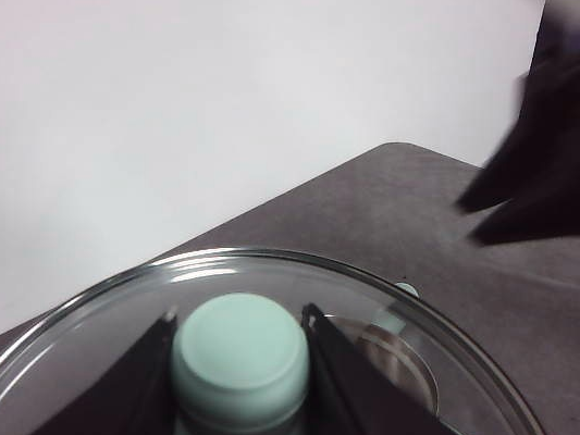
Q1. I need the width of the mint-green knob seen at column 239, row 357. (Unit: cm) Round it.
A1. Around 3 cm across.

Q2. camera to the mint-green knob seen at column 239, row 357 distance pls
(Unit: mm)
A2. That's 98 mm.

